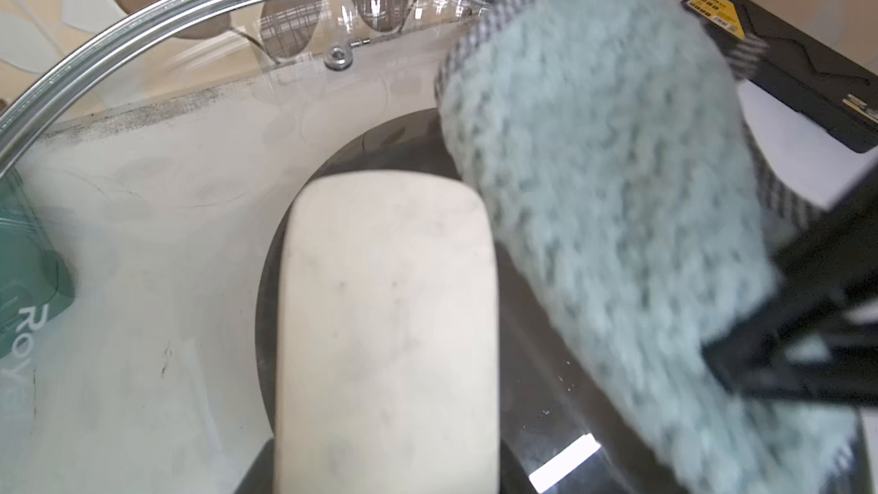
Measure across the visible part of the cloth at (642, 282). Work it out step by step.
Actual size ~ 6.4 cm
Edge pixels: (555, 330), (764, 216)
Size in pixels = sqrt((764 - 555)**2 + (330 - 216)**2) = 238 px
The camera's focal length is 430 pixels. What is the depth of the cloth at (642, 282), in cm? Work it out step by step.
Distance from the camera = focal length * actual size / size in pixels = 430 * 6.4 / 238 = 11.6 cm
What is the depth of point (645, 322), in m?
0.116
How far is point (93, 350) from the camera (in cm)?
33.7
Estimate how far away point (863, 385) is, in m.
0.098
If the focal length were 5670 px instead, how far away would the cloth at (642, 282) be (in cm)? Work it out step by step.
Distance from the camera = focal length * actual size / size in pixels = 5670 * 6.4 / 238 = 152.5 cm
